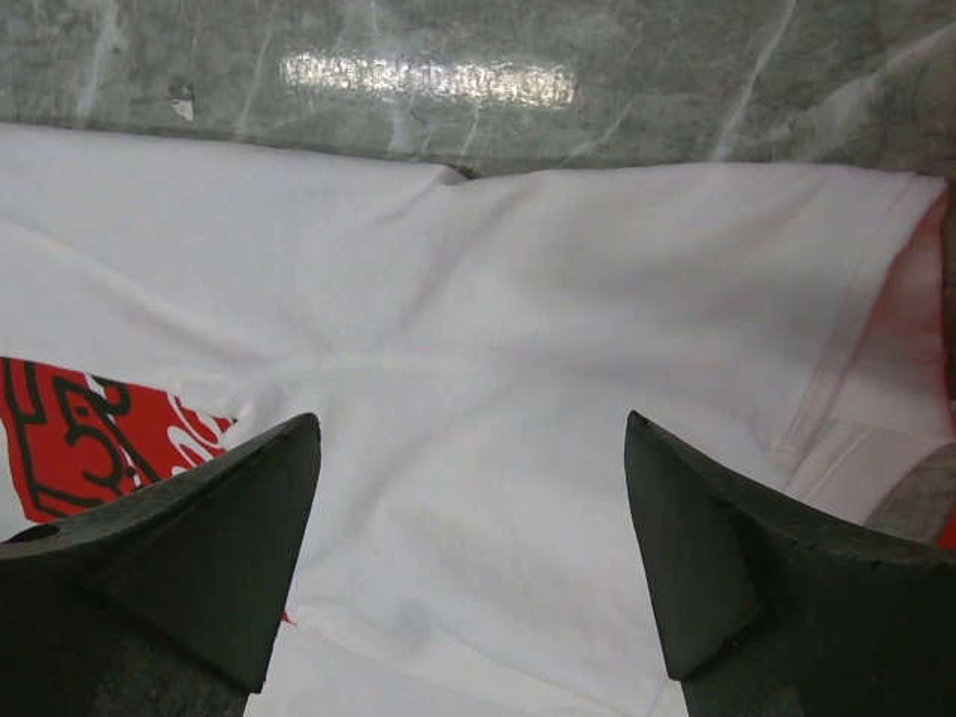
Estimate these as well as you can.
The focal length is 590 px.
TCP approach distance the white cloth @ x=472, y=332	67 millimeters.
